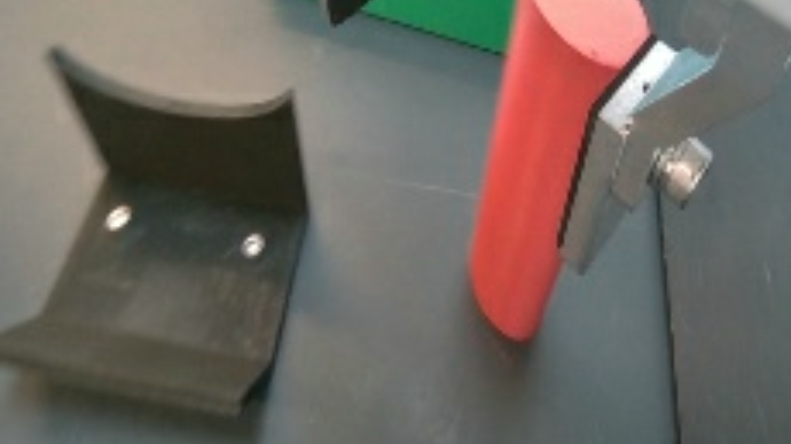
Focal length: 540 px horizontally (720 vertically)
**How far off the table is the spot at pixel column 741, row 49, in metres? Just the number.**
0.205

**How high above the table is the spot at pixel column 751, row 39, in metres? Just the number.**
0.207

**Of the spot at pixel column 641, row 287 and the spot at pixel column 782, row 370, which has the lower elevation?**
spot at pixel column 641, row 287

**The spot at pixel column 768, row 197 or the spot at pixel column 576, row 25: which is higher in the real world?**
spot at pixel column 576, row 25

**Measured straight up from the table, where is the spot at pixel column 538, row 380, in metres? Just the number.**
0.000

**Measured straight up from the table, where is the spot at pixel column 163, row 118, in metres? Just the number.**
0.052

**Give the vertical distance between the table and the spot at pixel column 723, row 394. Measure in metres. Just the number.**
0.025

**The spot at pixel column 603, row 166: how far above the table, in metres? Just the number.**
0.170

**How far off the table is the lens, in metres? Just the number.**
0.263

